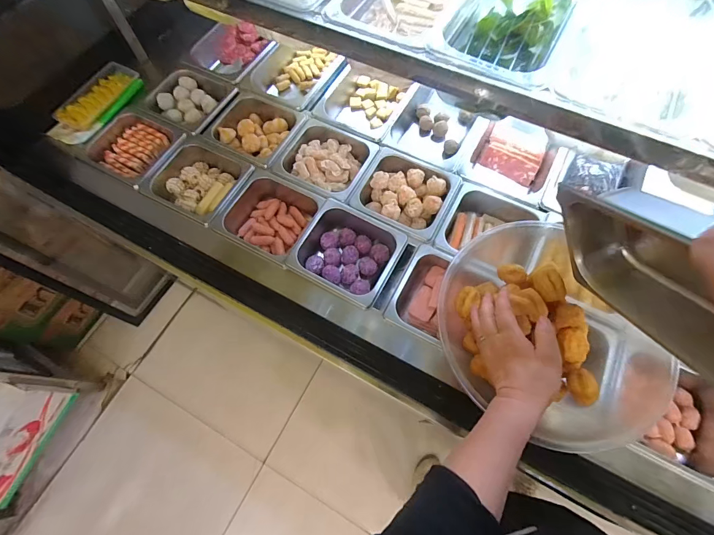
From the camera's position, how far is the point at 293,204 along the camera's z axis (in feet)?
2.36

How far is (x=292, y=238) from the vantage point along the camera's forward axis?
0.67 metres

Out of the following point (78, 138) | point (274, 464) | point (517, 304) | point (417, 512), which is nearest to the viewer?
point (417, 512)

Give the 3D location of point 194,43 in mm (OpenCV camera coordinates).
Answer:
(-410, -566, 883)

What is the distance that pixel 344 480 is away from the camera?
1.18 meters

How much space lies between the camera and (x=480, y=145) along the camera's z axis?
771 millimetres

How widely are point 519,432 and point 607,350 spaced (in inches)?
11.42

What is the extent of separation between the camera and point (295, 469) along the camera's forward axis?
3.891ft

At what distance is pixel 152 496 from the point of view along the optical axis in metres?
1.23

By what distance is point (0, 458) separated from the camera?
3.168ft

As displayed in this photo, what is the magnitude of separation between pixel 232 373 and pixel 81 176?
81.8 cm

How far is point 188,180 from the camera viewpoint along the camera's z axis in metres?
0.71

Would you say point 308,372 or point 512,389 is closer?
point 512,389

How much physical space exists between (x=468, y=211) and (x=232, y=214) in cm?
45.9

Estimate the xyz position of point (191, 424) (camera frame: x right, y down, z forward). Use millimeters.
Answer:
(-605, 572, 1274)

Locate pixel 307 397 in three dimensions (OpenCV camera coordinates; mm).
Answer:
(-176, 463, 1247)

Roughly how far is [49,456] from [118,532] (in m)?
0.36

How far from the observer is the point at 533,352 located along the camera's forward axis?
378mm

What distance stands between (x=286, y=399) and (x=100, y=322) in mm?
760

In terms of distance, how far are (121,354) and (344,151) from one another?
1160 millimetres

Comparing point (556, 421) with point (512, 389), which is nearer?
point (512, 389)

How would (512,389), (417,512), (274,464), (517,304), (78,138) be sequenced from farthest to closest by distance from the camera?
(274,464) → (78,138) → (517,304) → (512,389) → (417,512)

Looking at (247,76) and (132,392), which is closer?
(247,76)
